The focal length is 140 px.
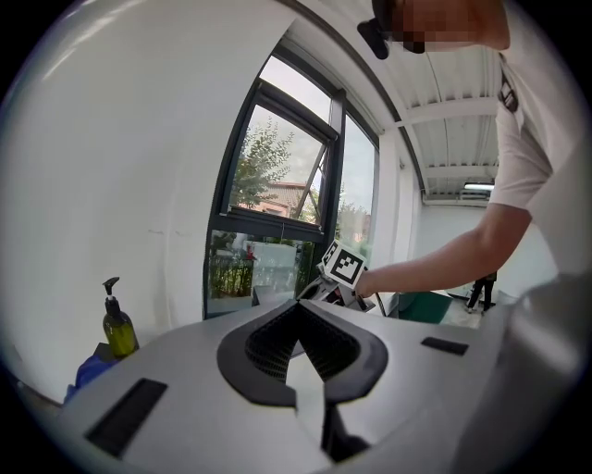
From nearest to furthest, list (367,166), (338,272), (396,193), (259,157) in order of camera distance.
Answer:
(338,272) < (259,157) < (396,193) < (367,166)

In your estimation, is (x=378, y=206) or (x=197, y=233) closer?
(x=197, y=233)

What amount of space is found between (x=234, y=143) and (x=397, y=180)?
167.4cm

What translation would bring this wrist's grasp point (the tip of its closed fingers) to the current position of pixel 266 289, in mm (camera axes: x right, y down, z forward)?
(-74, 66, 177)

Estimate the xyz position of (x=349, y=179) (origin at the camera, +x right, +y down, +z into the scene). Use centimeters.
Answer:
(55.2, -58.7, 138.0)

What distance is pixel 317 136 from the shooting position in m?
0.950

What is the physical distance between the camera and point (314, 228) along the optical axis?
0.932 metres

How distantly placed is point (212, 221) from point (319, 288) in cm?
51.2

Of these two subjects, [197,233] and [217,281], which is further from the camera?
[217,281]

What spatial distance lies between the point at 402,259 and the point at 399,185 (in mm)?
1270

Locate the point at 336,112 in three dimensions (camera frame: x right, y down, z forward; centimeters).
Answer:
(35.8, -112.2, 101.9)

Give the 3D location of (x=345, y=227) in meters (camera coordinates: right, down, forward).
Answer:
(0.515, -0.074, 1.445)

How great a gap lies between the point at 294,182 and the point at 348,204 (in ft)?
2.510

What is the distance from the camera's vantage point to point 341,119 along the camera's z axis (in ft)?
3.225

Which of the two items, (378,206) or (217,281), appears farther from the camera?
(378,206)

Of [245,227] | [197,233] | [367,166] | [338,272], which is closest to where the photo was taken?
[338,272]

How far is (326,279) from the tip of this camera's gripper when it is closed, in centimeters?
18.0

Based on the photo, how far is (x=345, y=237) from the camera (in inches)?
57.89

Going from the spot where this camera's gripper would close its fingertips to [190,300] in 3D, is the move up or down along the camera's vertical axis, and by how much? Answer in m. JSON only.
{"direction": "down", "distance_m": 0.129}

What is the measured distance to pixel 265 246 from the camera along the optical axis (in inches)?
35.95

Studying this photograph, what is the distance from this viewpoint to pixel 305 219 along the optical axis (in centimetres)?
97.5

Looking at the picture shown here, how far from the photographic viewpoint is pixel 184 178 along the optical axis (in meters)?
0.276

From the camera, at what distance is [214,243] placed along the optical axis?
2.337 ft

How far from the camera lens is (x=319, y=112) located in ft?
3.316

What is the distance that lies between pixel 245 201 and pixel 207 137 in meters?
0.436

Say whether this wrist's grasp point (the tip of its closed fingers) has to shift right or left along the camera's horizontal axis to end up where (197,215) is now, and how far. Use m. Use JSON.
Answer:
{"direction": "left", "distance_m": 0.261}

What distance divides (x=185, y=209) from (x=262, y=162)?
1.935ft
